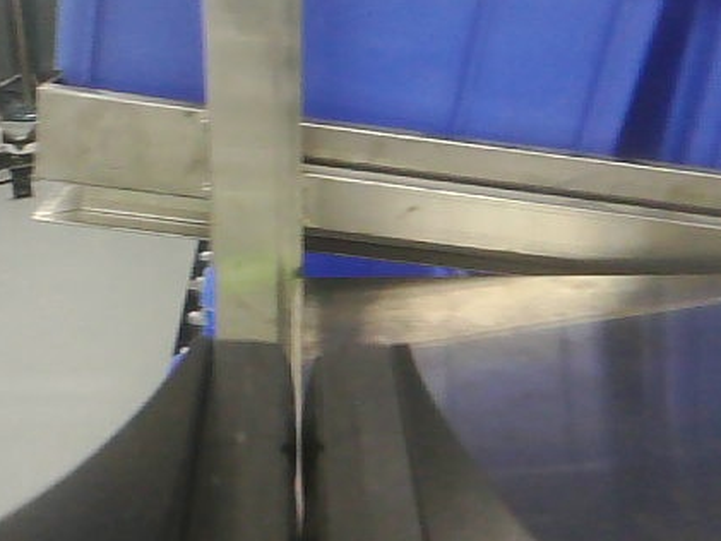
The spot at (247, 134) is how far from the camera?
about 55.6 cm
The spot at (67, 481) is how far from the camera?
about 8.1 cm
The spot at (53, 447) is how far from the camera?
about 171.6 cm
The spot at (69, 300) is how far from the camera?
about 241.2 cm
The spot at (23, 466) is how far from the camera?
about 165.0 cm
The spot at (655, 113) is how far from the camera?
about 73.1 cm
